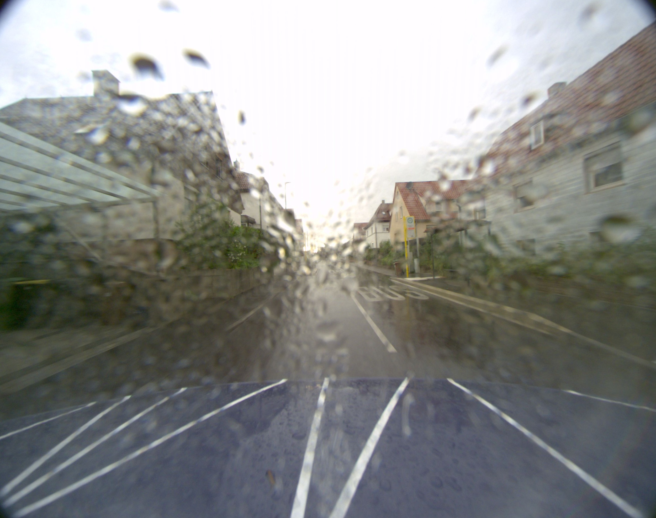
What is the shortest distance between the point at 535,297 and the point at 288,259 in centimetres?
1695

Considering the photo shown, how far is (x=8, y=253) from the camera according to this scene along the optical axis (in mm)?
6853

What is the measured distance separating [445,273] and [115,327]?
13039 millimetres

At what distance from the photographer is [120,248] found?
8.24m

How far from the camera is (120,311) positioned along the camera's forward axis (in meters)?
5.30

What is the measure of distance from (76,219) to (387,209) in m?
42.2

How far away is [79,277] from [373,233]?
1594 inches

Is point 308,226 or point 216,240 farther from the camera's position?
point 308,226

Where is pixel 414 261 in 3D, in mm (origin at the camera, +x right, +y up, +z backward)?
(6232, -141, -17243)

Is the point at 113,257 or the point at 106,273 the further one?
the point at 113,257

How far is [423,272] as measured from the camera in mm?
16415

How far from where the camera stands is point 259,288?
12004 mm

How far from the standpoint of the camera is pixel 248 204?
76.6ft

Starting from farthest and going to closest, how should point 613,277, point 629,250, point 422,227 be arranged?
point 422,227
point 629,250
point 613,277

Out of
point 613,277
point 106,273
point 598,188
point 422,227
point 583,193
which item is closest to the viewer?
point 106,273

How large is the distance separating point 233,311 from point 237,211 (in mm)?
10233

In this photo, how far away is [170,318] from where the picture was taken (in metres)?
5.32

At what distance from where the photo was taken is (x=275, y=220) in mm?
27970

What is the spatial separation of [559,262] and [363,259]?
35645mm

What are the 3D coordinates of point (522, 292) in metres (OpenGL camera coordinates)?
(6.42, -1.10, -7.91)

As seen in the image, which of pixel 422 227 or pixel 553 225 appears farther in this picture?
pixel 422 227

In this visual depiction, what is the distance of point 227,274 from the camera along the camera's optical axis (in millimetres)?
8744

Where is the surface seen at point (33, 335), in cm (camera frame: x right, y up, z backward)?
(-616, -160, -498)
